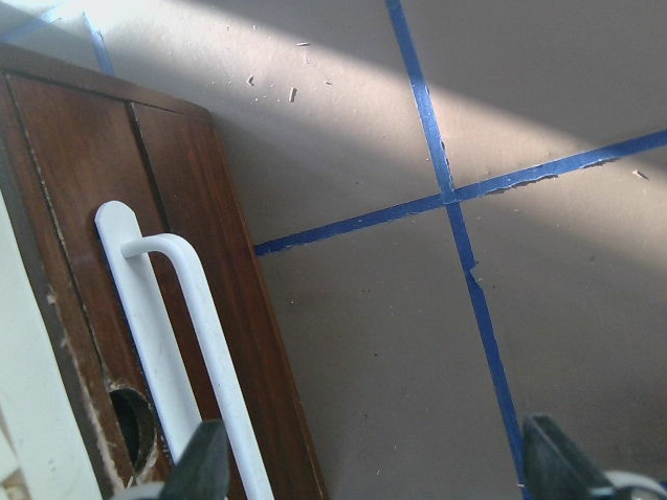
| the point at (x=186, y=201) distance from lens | 30.5 cm |
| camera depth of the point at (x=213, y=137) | 37.6 cm |
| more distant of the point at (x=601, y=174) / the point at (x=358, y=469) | The point at (x=358, y=469) |
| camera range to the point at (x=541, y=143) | 33.5 cm |
